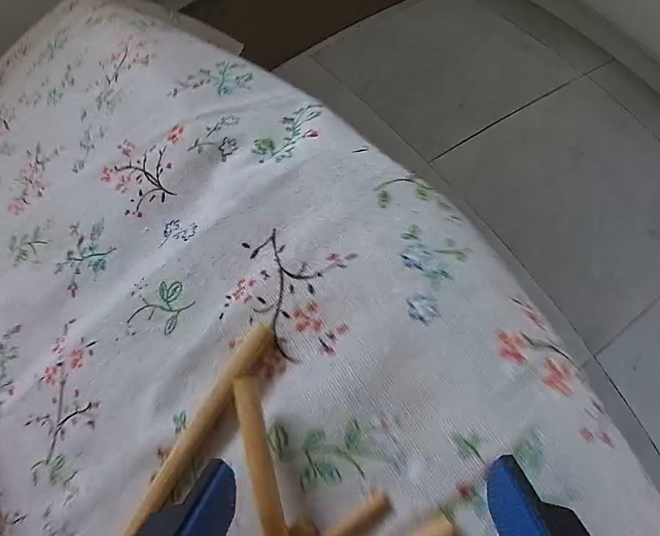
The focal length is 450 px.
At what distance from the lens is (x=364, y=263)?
6.12 inches

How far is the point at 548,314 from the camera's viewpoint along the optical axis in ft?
1.407

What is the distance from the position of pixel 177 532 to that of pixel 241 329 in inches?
3.59

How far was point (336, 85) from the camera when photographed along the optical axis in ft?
2.054

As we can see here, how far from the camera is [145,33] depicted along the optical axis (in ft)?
0.911

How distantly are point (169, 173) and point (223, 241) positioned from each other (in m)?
0.056

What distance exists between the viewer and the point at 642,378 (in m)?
0.376

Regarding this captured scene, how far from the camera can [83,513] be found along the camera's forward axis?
15.1 centimetres

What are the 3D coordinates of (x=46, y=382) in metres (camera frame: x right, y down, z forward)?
(-0.139, 0.048, 0.181)

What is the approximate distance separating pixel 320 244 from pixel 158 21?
0.282m

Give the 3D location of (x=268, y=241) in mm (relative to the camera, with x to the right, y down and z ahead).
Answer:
(-23, -10, 172)

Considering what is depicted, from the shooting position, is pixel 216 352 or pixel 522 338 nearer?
pixel 522 338

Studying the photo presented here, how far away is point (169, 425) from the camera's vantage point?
0.154 m

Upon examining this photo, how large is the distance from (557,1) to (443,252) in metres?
0.652

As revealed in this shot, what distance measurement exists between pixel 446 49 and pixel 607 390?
519 mm

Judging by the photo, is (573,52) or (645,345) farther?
(573,52)

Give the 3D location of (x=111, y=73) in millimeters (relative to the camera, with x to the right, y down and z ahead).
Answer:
(-145, -136, 256)

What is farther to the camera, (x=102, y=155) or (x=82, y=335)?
(x=102, y=155)

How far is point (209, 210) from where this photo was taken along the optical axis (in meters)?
0.187

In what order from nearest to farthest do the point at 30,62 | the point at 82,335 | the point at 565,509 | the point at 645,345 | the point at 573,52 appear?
the point at 565,509 → the point at 82,335 → the point at 30,62 → the point at 645,345 → the point at 573,52

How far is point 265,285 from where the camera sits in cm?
16.3

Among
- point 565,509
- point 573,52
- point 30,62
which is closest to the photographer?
point 565,509

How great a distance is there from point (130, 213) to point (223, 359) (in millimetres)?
95
